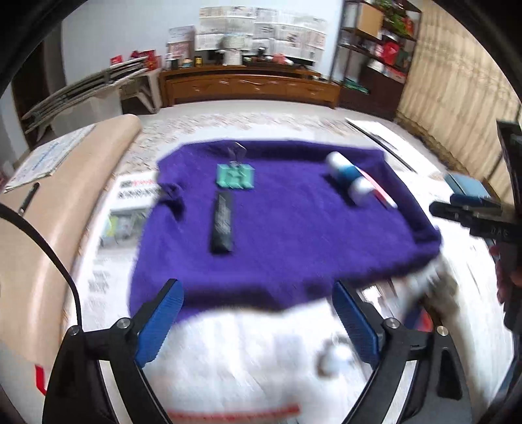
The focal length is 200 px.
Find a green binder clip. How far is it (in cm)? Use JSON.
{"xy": [234, 174], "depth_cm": 24.2}
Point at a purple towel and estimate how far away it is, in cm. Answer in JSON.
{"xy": [299, 236], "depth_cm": 20.9}
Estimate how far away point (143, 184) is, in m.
0.252
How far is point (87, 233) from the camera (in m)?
0.192
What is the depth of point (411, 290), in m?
0.177
